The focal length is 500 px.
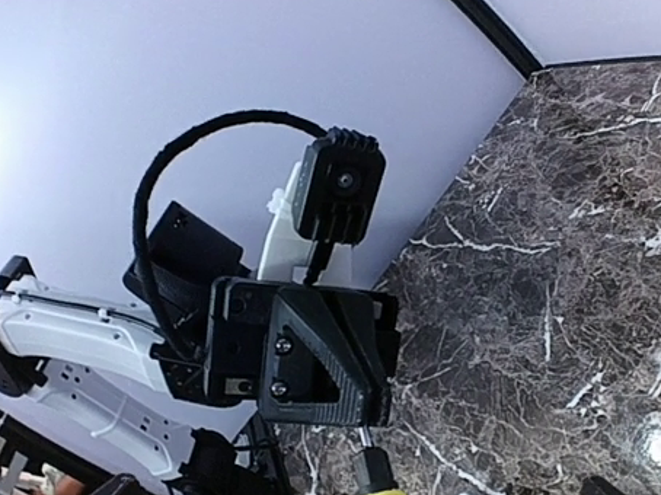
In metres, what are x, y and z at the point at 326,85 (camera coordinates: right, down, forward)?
(-0.007, -0.240, 0.714)

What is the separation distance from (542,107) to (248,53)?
0.427m

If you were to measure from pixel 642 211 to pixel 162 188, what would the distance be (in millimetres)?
604

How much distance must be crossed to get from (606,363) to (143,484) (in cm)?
76.9

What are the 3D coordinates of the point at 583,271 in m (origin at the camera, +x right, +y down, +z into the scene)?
(0.234, 0.022, 0.422)

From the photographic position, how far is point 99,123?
25.32 inches

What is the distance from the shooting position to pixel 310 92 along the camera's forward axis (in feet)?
2.332

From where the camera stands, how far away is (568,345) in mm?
389

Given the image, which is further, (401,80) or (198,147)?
(401,80)

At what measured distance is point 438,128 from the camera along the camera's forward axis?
77.2 cm

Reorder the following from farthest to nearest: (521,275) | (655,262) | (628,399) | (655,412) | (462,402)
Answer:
(521,275), (462,402), (655,262), (628,399), (655,412)

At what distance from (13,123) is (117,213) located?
21.0cm

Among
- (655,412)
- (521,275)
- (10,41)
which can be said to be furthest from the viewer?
(10,41)

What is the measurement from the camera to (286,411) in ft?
0.718

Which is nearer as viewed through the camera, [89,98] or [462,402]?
[462,402]

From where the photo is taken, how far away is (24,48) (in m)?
0.587

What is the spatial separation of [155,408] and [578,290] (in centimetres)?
65.6

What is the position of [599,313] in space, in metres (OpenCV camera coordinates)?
(0.227, 0.056, 0.379)

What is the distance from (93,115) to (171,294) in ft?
1.521

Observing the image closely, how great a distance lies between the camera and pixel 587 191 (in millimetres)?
478

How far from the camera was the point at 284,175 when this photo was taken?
728mm

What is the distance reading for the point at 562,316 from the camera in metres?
0.414
